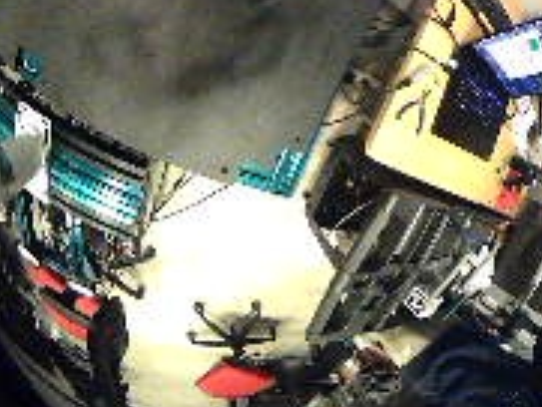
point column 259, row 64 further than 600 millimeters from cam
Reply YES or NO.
NO
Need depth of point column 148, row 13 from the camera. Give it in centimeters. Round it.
25 centimeters
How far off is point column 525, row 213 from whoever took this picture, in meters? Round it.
1.19 meters
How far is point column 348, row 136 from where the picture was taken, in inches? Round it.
54 inches
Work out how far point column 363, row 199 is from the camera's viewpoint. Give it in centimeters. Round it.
142 centimeters
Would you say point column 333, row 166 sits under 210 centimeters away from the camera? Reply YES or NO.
YES
